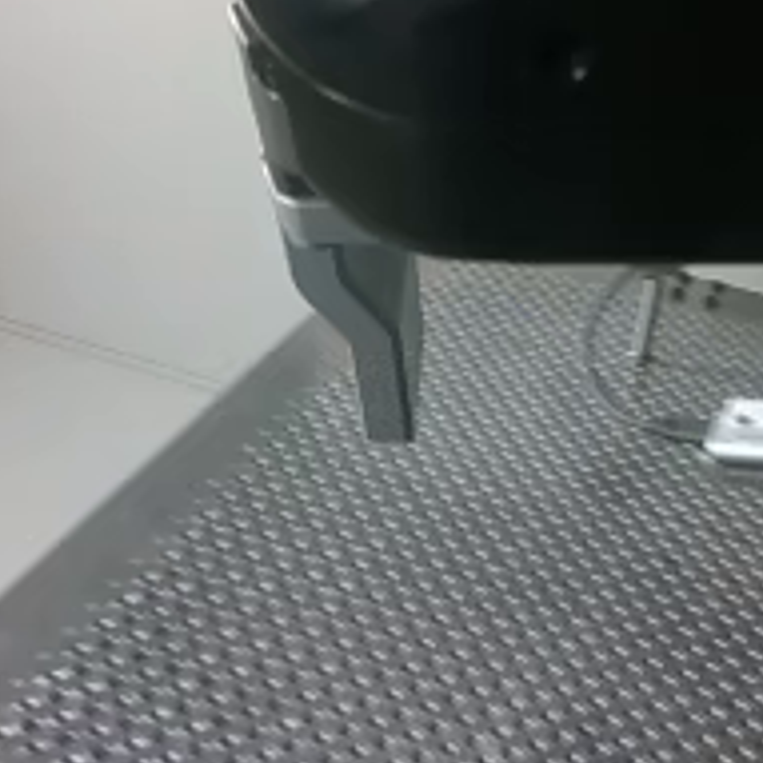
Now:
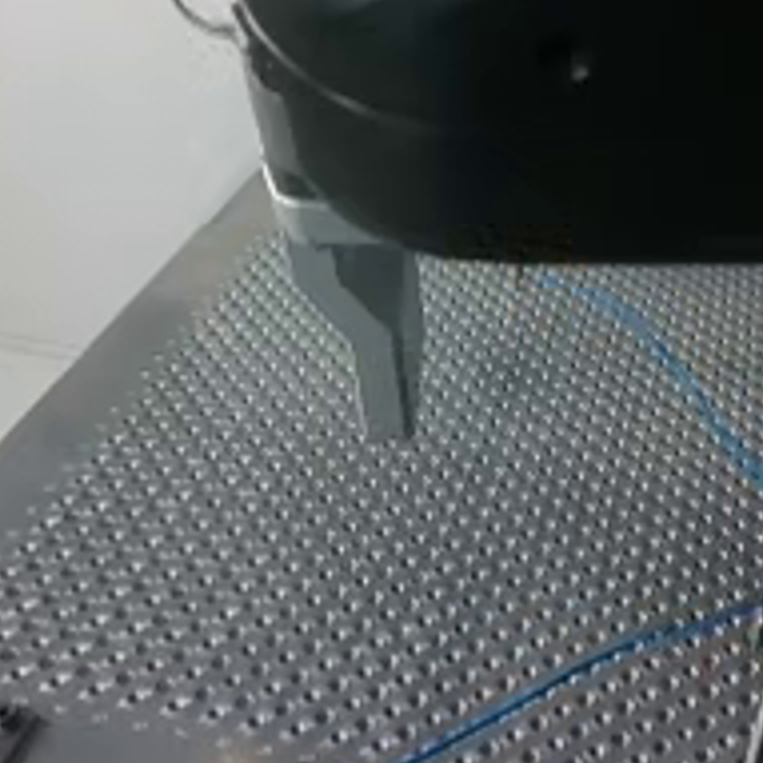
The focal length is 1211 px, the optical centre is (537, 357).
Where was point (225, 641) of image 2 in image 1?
[280, 753]
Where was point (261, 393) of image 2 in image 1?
[359, 484]
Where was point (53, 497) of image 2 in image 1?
[138, 571]
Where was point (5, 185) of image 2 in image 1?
[157, 216]
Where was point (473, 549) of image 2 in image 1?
[548, 686]
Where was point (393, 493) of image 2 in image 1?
[474, 611]
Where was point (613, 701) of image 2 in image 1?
out of view
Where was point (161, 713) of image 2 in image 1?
out of view
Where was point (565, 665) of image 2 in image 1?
out of view
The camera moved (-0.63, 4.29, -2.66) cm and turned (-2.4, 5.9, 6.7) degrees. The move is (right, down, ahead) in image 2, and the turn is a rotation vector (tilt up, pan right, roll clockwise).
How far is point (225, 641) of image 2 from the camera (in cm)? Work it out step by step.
Same point in image 1: (280, 753)
Lens distortion: small
With the camera's turn undone = (280, 753) rotated by (2.4, -5.9, -6.7) degrees = (197, 742)
Shift in y = 742 - 641 = 101 px
Pixels from centre = 742 - 357 = 385 px
Depth = (focal length * move down - pixels from centre * move ahead) / shift = (1211 * 4.29 - 385 * (-2.66)) / 101 = (5195.19 - (-1024.1)) / 101 = 6219.29 / 101 = 61.6 cm
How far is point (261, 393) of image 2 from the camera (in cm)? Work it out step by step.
Same point in image 1: (359, 484)
Lens distortion: small
With the camera's turn undone = (359, 484) rotated by (2.4, -5.9, -6.7) degrees = (244, 463)
Shift in y = 463 - 393 = 70 px
Pixels from centre = 463 - 357 = 106 px
Depth = (focal length * move down - pixels from centre * move ahead) / shift = (1211 * 4.29 - 106 * (-2.66)) / 70 = (5195.19 - (-281.96)) / 70 = 5477.15 / 70 = 78.2 cm
